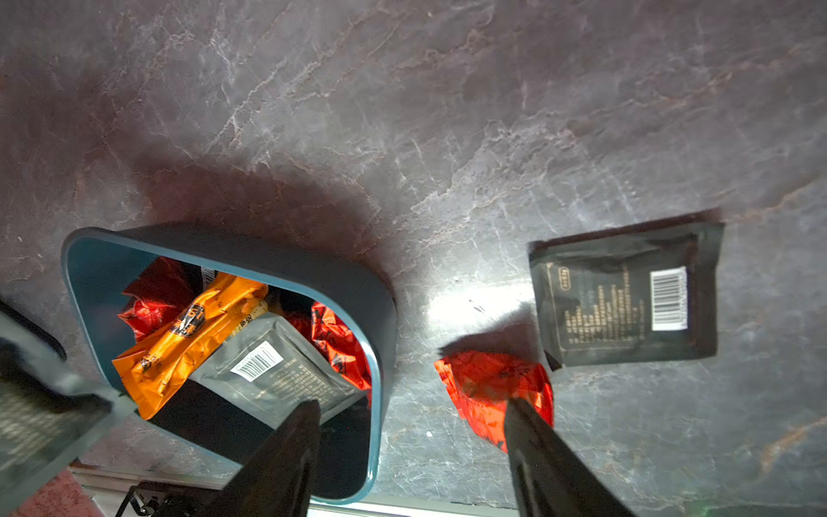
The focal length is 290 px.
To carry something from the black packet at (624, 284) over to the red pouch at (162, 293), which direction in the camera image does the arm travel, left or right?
Left
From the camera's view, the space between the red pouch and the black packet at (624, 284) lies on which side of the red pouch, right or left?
Right
